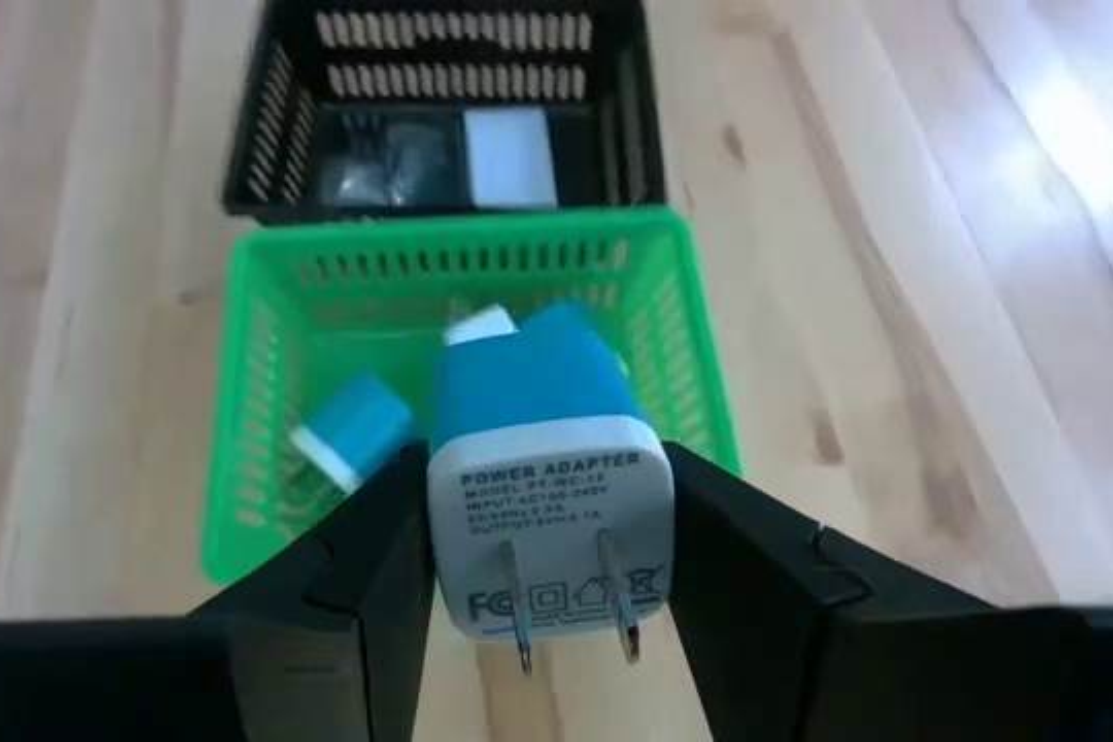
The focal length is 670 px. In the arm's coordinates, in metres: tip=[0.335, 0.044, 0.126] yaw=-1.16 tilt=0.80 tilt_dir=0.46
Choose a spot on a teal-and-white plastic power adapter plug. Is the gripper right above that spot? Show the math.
Teal-and-white plastic power adapter plug: at (536, 479)
Spot straight below the gripper: (560, 480)
Offset right in the picture ≈ -0.004 m
Offset up in the picture ≈ -0.006 m
Picture right, in the arm's axes = (cos(yaw), sin(yaw)) = (cos(-1.16), sin(-1.16)) = (0.399, -0.917)
Picture up, in the arm's axes = (-sin(yaw), cos(yaw)) = (0.917, 0.399)
Move = offset right · picture right + offset up · picture up = -0.004 · (0.399, -0.917) + (-0.006) · (0.917, 0.399) = (-0.007, 0.001) m
Target = tip + move = (0.335, 0.044) + (-0.007, 0.001) = (0.328, 0.045) m
Distance to move = √((-0.007)² + 0.001²) = 0.007 m
Lined up (within 0.02 m)? 0.007 < 0.02, so yes
